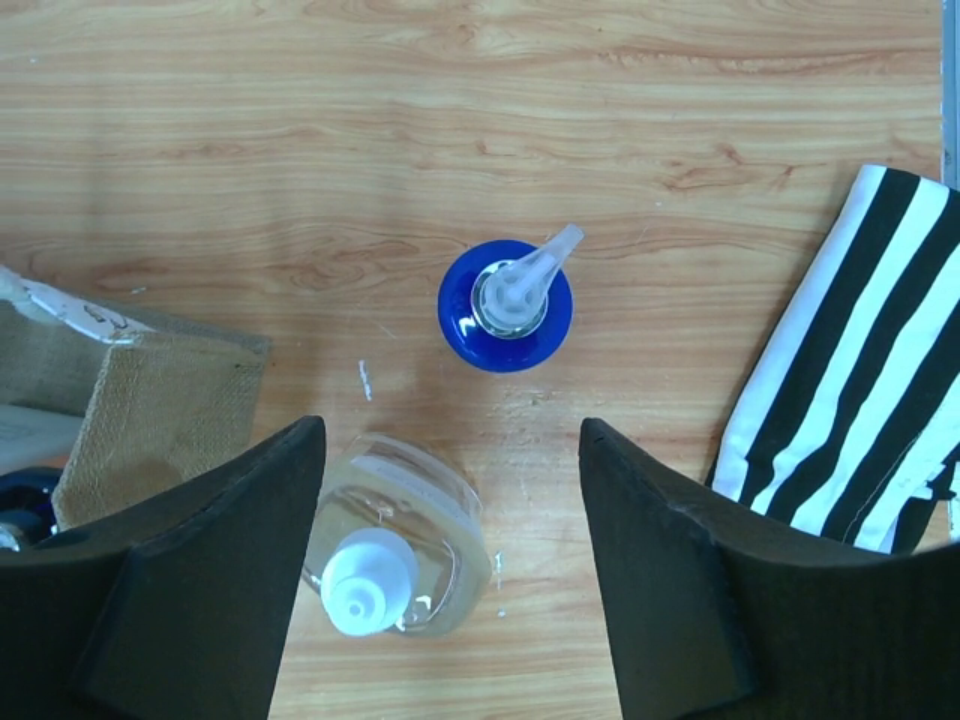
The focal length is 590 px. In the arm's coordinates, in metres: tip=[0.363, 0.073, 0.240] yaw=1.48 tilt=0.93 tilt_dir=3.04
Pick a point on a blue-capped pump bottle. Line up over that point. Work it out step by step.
Blue-capped pump bottle: pixel (507, 305)
Going straight down, the gripper lands at: (461, 407)
Error right in the picture ≈ 0.017 m
Error up in the picture ≈ 0.040 m
Picture right, in the arm's axes = (cos(yaw), sin(yaw)) = (cos(1.48), sin(1.48)) = (0.091, 0.996)
Picture up, in the arm's axes = (-sin(yaw), cos(yaw)) = (-0.996, 0.091)
Move = error right * picture right + error up * picture up = 0.017 * (0.091, 0.996) + 0.040 * (-0.996, 0.091) = (-0.038, 0.021) m
New position = tip + move = (0.363, 0.073) + (-0.038, 0.021) = (0.325, 0.094) m
Distance to move = sqrt((-0.038)^2 + 0.021^2) = 0.043 m
Lined up before moving (within 0.02 m)? 0.043 >= 0.02, so no
